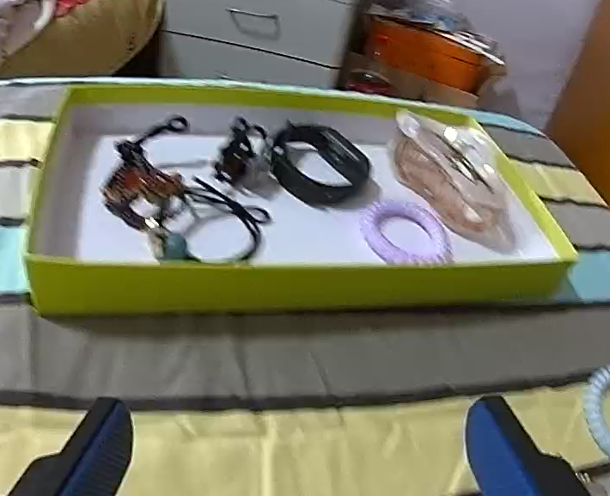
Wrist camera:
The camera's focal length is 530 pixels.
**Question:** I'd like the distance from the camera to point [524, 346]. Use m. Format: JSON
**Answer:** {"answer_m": 0.255}

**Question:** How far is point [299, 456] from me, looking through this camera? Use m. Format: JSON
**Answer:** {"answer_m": 0.189}

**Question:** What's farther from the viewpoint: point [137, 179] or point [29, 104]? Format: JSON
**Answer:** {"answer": "point [29, 104]"}

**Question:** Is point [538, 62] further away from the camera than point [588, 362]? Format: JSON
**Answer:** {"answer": true}

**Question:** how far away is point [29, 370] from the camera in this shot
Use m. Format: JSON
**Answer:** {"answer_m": 0.186}

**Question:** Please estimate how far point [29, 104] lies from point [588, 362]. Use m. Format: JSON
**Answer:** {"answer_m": 0.389}

